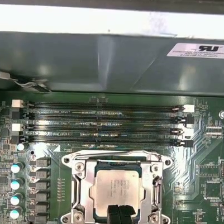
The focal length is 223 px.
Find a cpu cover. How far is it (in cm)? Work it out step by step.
Location: (84, 186)
Edge pixels: (71, 191), (161, 191)
Size in the image = 161 - 71 = 90 px
Real size ~ 8.2 cm
Depth = focal length * real size / size in the image = 223 * 8.2 / 90 = 20.3 cm
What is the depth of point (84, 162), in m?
0.200
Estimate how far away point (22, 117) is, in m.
0.191
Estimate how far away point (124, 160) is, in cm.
20.4
